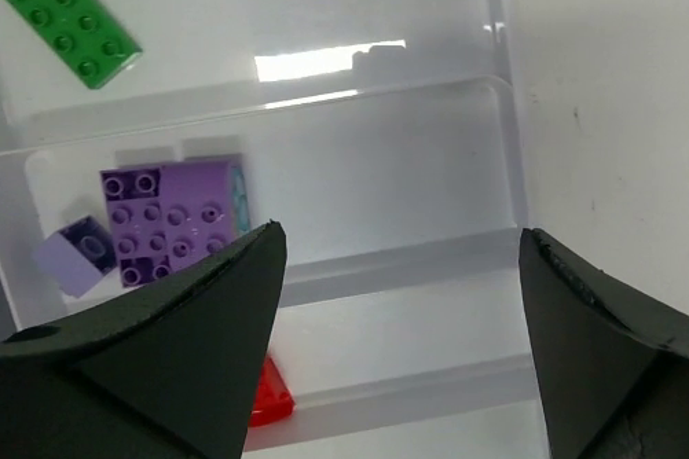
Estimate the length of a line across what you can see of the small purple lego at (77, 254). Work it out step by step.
Physical span ≈ 3.1 cm
Opposite edges: (57, 232), (101, 280)
Span in pixels = √((101 - 57)² + (280 - 232)²) = 65 px
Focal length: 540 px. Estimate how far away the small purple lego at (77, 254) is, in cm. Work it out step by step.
Distance = focal length · physical span / span in pixels = 540 · 3.1 / 65 = 25.8 cm
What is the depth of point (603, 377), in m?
0.083
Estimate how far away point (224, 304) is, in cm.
10.7
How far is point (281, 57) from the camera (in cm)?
28.6
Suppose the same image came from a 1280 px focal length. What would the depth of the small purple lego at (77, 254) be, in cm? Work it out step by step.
Distance = focal length · physical span / span in pixels = 1280 · 3.1 / 65 = 61.0 cm
